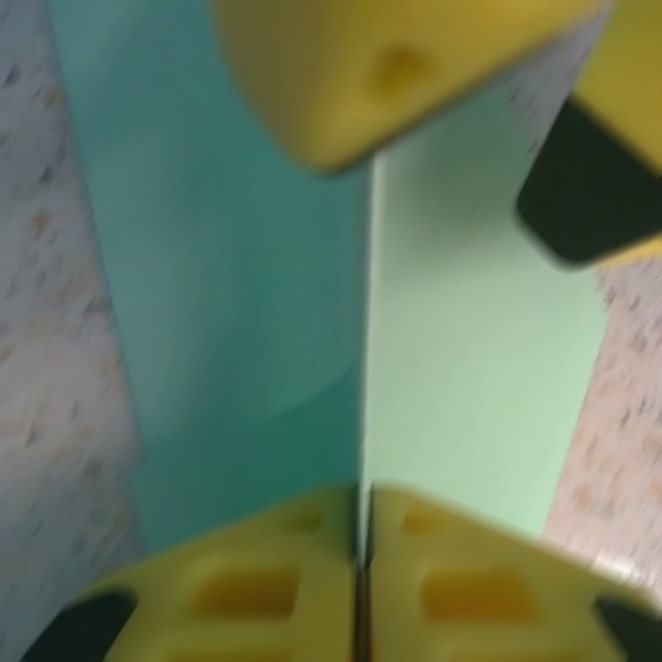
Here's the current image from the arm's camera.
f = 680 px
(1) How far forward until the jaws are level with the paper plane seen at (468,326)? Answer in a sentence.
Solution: The fingertips would draw level with the paper plane seen at (468,326) after a forward move of 4.7 cm.
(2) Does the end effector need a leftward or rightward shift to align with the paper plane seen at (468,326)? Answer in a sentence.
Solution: Relative to the gripper, the paper plane seen at (468,326) is on the right.
